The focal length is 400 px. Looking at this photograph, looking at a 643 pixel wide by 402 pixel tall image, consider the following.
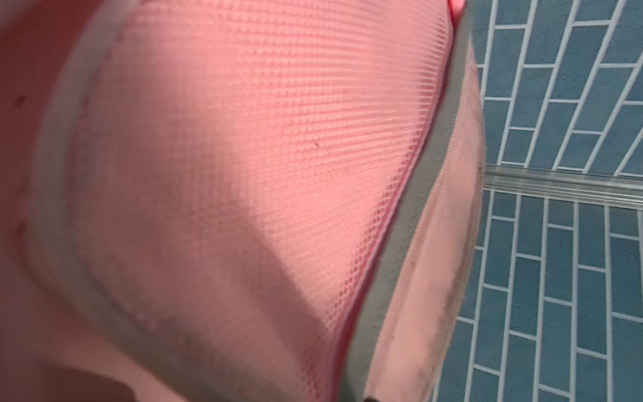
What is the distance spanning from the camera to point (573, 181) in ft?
2.558

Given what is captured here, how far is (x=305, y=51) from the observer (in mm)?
93

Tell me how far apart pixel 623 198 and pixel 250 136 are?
82.9 centimetres

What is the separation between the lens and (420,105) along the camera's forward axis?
14.8cm

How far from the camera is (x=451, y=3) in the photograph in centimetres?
17.5

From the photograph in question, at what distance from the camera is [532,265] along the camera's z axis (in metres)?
0.744

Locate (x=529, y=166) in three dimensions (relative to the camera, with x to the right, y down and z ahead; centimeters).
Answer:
(36.4, -6.0, 79.5)

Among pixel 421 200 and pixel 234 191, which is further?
pixel 421 200

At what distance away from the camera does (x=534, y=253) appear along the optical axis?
0.753 metres

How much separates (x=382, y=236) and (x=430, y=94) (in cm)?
6.0

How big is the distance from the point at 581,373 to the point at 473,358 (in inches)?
5.39

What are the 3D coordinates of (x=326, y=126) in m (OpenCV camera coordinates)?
(0.000, -0.017, 0.102)

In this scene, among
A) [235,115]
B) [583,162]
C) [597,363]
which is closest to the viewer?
[235,115]

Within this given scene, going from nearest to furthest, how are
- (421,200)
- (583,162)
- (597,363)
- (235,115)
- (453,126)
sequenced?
1. (235,115)
2. (421,200)
3. (453,126)
4. (597,363)
5. (583,162)

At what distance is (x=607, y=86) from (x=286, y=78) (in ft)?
2.168

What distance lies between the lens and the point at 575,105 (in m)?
0.653

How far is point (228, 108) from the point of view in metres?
0.077

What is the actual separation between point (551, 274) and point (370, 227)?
2.336ft

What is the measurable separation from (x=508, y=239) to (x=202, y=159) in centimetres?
77.9

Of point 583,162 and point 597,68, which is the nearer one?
point 597,68

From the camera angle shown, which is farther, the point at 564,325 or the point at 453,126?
the point at 564,325

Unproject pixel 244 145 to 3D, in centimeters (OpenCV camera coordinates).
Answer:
(-1.7, -1.1, 8.1)

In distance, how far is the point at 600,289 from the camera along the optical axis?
2.326ft
